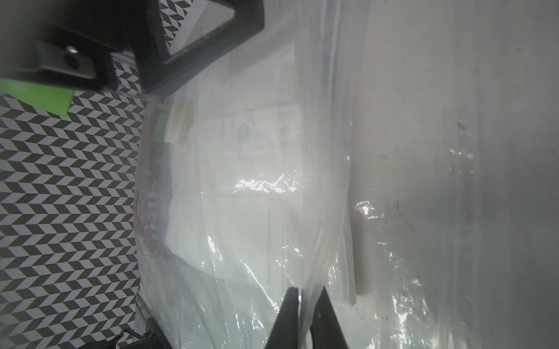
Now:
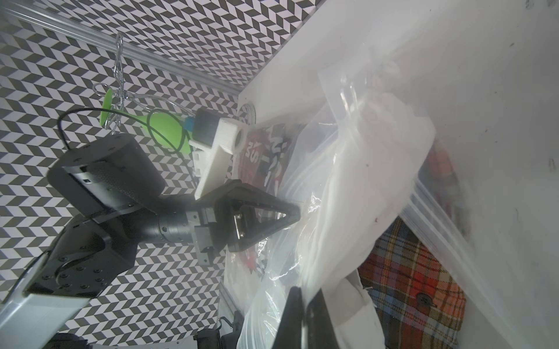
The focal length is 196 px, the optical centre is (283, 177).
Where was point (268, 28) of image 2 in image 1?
out of view
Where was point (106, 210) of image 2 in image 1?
moved
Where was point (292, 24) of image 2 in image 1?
out of view
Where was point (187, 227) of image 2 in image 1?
moved
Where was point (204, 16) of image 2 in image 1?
out of view
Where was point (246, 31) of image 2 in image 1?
out of view
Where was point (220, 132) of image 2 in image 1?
moved
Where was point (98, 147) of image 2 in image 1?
moved
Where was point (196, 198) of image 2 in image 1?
moved
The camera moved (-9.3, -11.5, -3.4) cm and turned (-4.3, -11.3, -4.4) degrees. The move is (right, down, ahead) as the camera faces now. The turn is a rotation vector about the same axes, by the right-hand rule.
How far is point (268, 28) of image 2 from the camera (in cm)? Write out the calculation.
In image 1: out of view, so can't triangulate
Depth by eye ≈ 49.0 cm
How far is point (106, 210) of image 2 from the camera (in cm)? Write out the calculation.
In image 1: it moved, so can't triangulate
Depth by eye ≈ 20.7 cm
